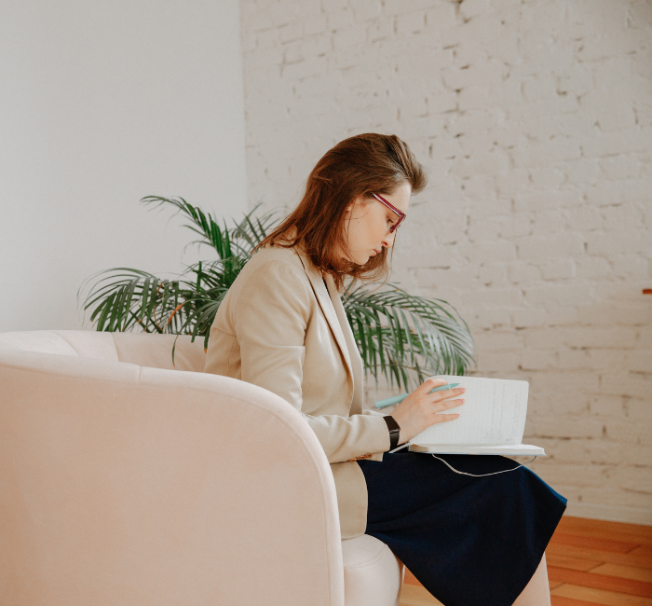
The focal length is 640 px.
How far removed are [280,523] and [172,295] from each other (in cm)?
118

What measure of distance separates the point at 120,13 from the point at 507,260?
1.73 metres

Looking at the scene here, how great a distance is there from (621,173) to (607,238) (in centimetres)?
23

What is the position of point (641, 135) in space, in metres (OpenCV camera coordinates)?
(1.12, -0.60, 2.26)

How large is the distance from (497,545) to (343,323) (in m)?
0.48

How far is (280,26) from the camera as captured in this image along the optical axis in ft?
9.78

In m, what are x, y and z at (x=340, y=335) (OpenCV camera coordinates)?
(0.03, 0.06, 1.16)

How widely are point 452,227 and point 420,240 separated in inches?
5.7

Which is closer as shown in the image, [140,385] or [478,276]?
[140,385]

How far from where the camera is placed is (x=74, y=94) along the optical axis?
6.97ft

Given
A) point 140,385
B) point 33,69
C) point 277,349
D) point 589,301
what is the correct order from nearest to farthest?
point 140,385 → point 277,349 → point 33,69 → point 589,301

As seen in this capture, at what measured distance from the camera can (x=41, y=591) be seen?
2.77ft

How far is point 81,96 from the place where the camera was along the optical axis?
7.05 ft

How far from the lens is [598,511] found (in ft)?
7.70

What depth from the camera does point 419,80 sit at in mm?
2654

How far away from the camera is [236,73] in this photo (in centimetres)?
306

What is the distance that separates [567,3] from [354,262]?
5.70 ft

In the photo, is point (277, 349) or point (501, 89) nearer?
point (277, 349)

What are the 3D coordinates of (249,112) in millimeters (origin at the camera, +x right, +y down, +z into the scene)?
(-374, -927, 3096)

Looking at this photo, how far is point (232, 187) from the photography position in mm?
2998

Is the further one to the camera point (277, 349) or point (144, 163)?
point (144, 163)

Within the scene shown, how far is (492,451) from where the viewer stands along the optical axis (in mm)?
1044

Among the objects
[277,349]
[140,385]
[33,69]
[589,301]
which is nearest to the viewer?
[140,385]
